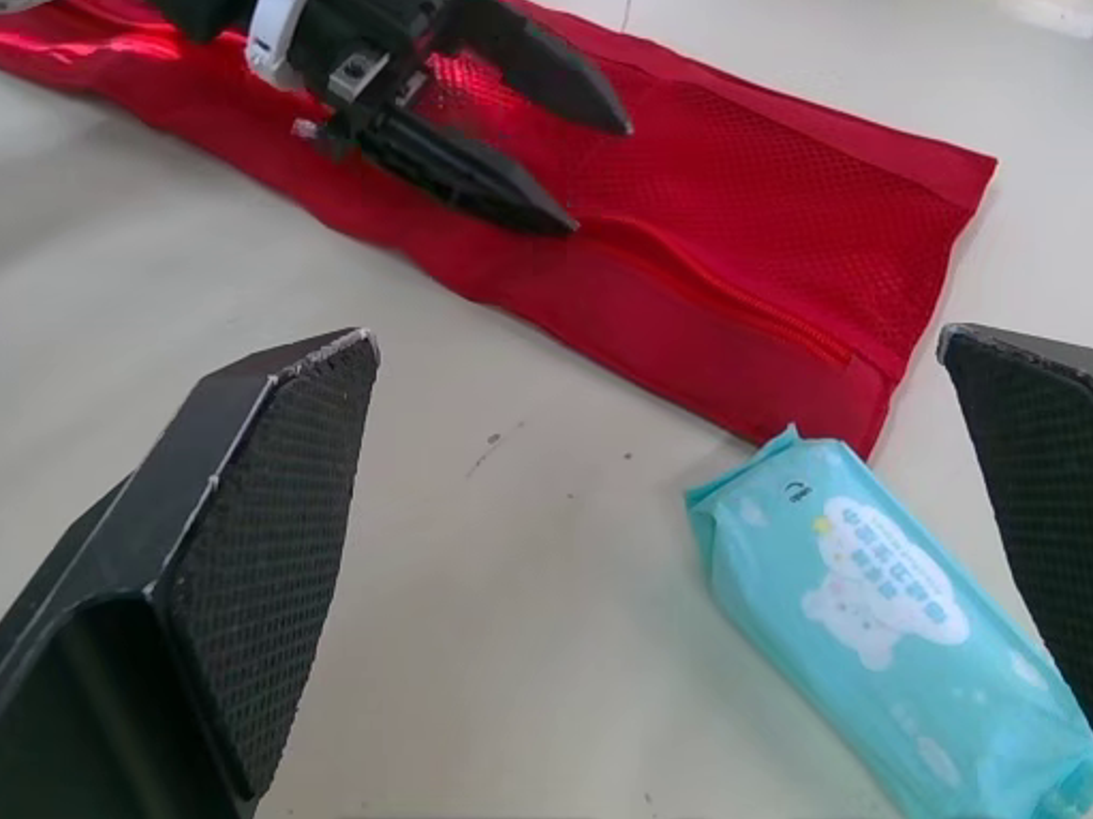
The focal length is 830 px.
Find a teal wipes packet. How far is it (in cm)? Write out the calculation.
Position in the image: (873, 621)
Opposite edges: (822, 711), (970, 579)
Span in pixels = sqrt((970 - 822)^2 + (711 - 579)^2) = 198 px
Actual span ≈ 4.6 cm
Distance from the camera = focal length * actual span / span in pixels = 830 * 4.6 / 198 = 19.3 cm
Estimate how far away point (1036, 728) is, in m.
0.165
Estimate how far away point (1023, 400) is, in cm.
8.4
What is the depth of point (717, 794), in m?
0.171
